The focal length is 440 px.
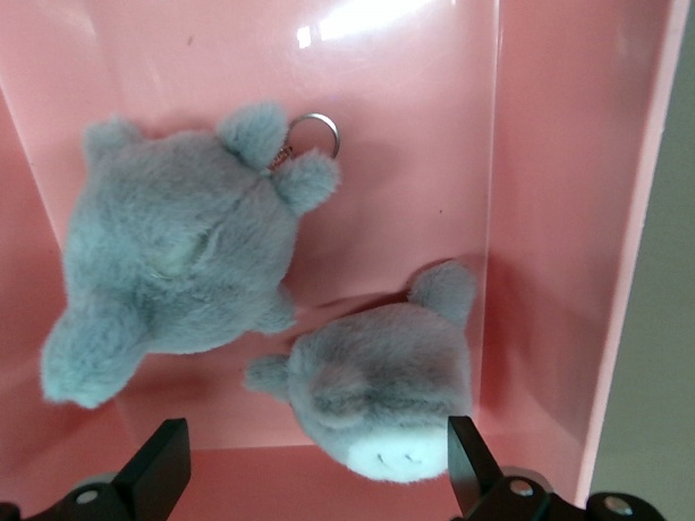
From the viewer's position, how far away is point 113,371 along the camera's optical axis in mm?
140

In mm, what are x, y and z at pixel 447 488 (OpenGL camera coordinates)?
(56, -127, -242)

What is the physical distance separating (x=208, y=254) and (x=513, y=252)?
12.4 centimetres

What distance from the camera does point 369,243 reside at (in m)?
0.218

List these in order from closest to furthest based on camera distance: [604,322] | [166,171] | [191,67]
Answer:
1. [604,322]
2. [166,171]
3. [191,67]

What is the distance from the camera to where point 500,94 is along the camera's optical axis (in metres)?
0.183

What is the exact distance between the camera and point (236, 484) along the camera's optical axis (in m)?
0.254

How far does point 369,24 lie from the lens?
180 millimetres

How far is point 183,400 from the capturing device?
0.260 m

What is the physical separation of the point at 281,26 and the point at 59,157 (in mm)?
120

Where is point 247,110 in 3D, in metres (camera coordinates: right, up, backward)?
(-0.036, 0.055, -0.160)

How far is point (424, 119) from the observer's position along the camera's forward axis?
0.636 feet

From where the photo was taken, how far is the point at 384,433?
17.2 cm

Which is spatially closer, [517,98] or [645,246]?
[517,98]

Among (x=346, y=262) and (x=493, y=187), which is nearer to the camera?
(x=493, y=187)

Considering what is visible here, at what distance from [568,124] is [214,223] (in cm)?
11.9

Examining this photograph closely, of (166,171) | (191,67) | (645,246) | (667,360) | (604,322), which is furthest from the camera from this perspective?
(667,360)

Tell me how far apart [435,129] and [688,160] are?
0.386 ft

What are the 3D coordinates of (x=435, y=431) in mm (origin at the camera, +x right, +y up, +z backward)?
(35, -68, -173)

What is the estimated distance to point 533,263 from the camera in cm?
17.0

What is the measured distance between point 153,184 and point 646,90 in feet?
0.474

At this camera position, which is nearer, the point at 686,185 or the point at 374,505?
the point at 686,185

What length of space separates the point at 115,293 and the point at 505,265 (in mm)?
158
